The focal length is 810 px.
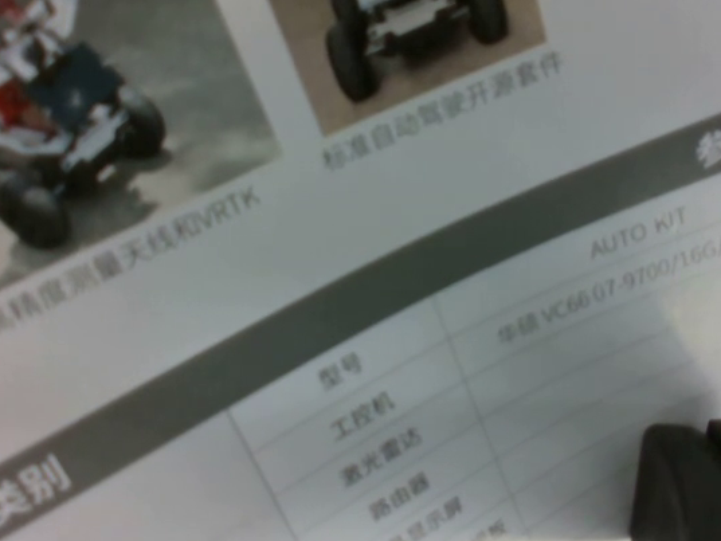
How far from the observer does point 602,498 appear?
0.113m

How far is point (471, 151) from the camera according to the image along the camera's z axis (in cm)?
9.5

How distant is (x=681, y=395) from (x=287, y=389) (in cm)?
5.5

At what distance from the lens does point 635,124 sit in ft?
0.324

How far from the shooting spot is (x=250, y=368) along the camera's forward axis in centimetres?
9.5

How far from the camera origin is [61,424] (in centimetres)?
9.1

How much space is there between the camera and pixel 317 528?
0.103m

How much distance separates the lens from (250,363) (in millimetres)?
95

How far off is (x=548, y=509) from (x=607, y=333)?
26mm

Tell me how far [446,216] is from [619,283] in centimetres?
2.6

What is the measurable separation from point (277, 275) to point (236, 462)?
0.077ft

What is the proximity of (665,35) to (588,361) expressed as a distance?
42 millimetres

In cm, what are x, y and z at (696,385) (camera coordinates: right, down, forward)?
(4.6, 1.6, 11.1)

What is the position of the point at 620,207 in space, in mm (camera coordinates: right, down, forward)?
(33, -8, 101)

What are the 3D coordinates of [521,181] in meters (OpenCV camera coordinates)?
(0.019, -0.011, 0.097)

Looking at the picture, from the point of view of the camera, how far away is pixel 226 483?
3.85 inches

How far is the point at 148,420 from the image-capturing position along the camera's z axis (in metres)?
0.094

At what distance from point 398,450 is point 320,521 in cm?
1.3
